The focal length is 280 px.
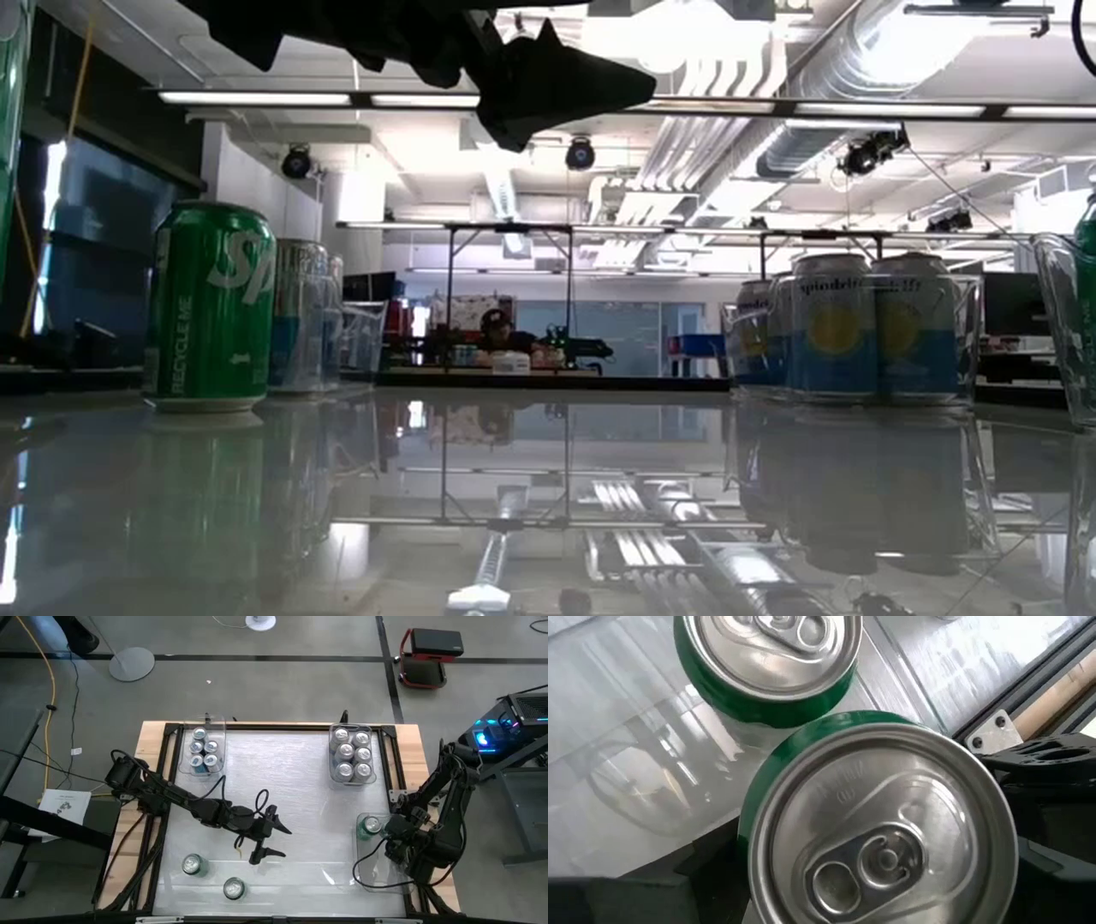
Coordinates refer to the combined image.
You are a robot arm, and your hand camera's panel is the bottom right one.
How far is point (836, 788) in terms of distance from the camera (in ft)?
0.220

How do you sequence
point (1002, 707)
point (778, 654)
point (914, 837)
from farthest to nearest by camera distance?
point (1002, 707), point (778, 654), point (914, 837)

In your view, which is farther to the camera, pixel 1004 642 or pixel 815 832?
pixel 1004 642

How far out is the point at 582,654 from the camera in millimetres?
179

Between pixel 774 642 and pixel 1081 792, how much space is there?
0.118 meters

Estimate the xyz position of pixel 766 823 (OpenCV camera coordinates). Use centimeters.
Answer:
(-1.4, 1.3, 6.6)

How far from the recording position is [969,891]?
2.60 inches

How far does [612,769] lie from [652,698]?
0.178 feet

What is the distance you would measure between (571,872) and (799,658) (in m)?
0.208

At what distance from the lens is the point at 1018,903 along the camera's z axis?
66mm

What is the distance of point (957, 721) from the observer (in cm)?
25.7

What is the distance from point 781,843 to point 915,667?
22.7 cm

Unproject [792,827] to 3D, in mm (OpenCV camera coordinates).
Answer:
(-8, 14, 67)

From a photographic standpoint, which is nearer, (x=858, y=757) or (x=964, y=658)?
(x=858, y=757)

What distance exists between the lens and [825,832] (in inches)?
2.58

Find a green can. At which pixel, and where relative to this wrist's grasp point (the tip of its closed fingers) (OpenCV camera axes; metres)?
(882,847), offset (0.002, -0.001, -0.045)

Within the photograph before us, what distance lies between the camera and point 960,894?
0.216 ft

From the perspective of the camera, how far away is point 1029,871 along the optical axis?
0.062m
